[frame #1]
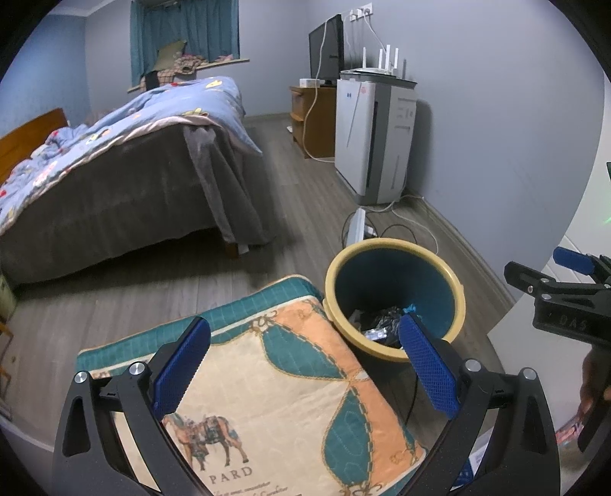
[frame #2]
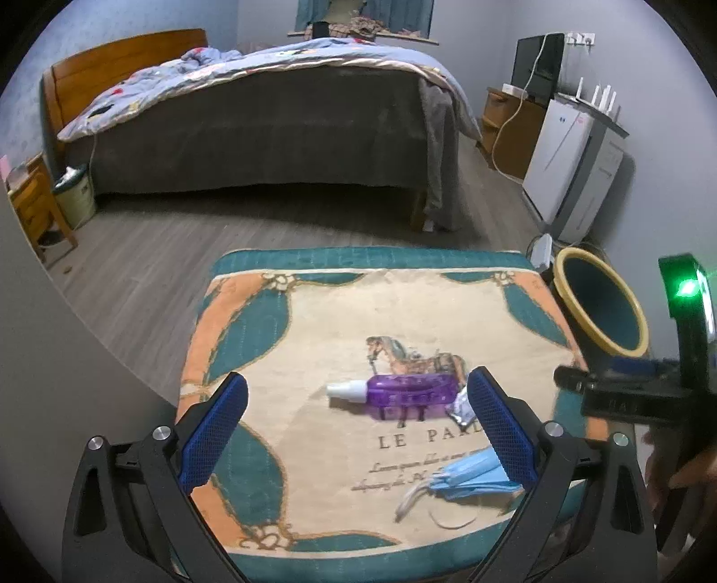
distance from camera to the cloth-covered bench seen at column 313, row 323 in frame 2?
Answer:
12.5 inches.
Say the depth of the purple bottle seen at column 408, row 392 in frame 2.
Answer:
9.8 inches.
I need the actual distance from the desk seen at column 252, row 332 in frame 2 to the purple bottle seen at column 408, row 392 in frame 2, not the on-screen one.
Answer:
7.2 inches.
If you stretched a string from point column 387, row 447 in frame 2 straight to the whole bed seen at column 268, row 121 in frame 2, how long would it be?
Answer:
32.2 inches.
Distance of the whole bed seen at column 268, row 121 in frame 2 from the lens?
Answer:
25.5 inches.
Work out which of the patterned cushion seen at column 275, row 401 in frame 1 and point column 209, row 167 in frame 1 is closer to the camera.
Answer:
The patterned cushion seen at column 275, row 401 in frame 1.
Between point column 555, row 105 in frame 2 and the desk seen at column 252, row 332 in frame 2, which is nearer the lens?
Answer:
The desk seen at column 252, row 332 in frame 2.
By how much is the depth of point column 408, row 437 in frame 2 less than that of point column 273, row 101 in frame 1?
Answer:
90.6 inches.
